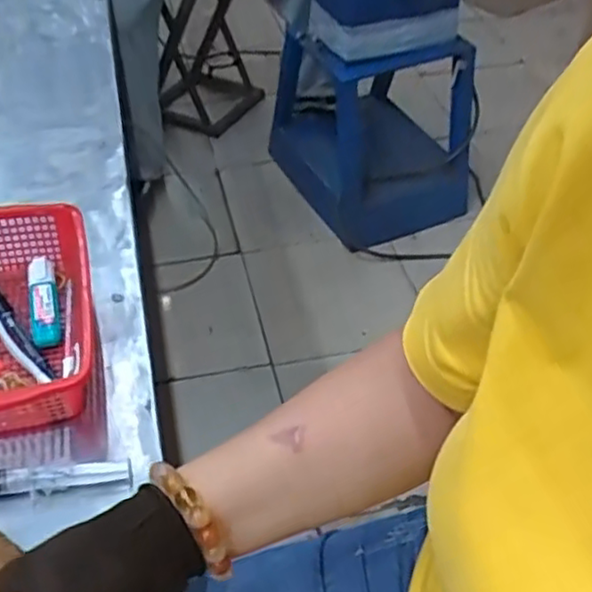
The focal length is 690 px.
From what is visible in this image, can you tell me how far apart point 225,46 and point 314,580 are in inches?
88.86

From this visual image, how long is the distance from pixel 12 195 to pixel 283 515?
549mm

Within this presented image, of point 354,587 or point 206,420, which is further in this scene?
point 206,420

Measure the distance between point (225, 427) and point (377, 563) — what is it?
1021 mm

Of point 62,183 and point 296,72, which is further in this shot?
point 296,72

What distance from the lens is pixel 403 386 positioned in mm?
384

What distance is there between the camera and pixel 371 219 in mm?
1873

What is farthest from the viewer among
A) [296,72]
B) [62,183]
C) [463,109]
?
[296,72]

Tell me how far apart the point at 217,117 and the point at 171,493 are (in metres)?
2.194

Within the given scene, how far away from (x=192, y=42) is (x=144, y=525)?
2.162 meters

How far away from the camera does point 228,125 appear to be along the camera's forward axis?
231.6 centimetres

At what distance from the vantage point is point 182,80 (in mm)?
2367

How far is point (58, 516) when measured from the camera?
18.58 inches

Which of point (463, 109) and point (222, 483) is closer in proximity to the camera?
point (222, 483)

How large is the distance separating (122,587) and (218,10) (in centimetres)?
226.6

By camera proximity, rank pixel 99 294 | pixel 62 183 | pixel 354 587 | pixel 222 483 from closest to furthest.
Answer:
1. pixel 222 483
2. pixel 354 587
3. pixel 99 294
4. pixel 62 183

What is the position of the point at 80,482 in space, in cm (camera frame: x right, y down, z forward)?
(-15.5, 13.4, 48.1)

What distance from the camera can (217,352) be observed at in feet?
5.260

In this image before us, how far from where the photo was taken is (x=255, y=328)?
165.8 cm

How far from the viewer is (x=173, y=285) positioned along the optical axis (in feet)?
5.771

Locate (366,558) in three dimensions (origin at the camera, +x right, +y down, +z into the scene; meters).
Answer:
(0.049, 0.184, 0.474)

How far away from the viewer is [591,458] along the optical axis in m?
0.227

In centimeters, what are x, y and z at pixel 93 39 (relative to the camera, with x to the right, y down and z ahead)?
(-30.5, -38.4, 103.5)
